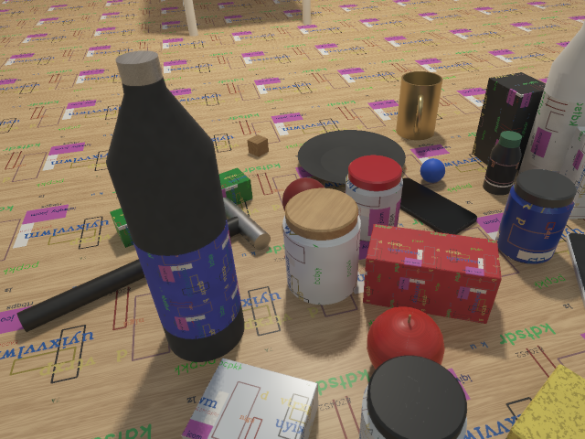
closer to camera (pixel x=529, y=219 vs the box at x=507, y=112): pixel x=529, y=219
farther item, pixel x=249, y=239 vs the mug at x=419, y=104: the mug at x=419, y=104
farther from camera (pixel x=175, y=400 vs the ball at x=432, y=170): the ball at x=432, y=170
